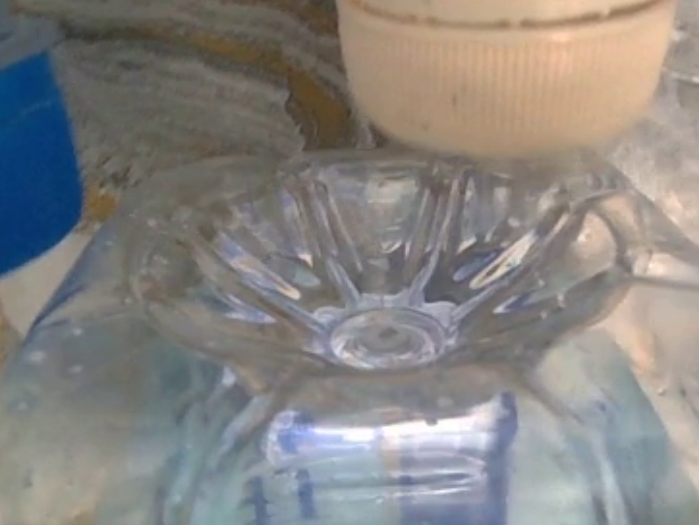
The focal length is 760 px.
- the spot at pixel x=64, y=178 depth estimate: 3 inches.
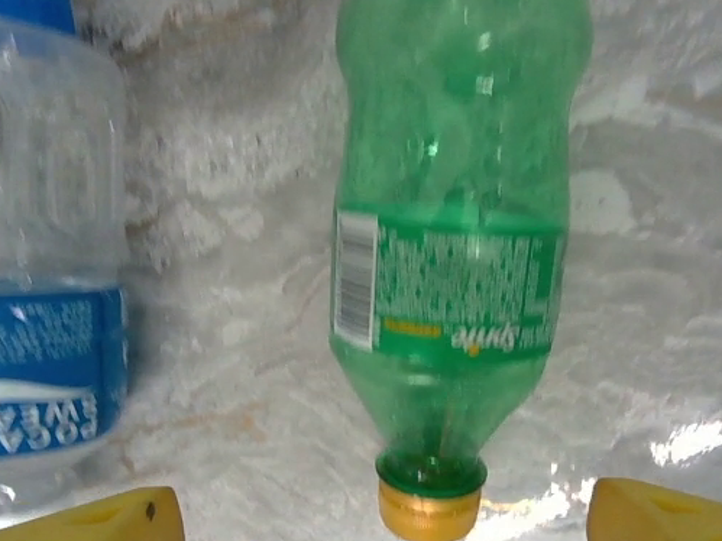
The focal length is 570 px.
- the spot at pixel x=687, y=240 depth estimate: 7 inches.
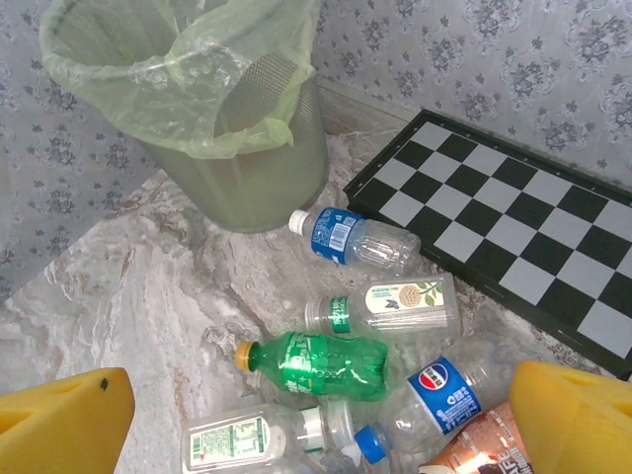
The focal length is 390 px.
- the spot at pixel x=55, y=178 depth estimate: 24 inches.
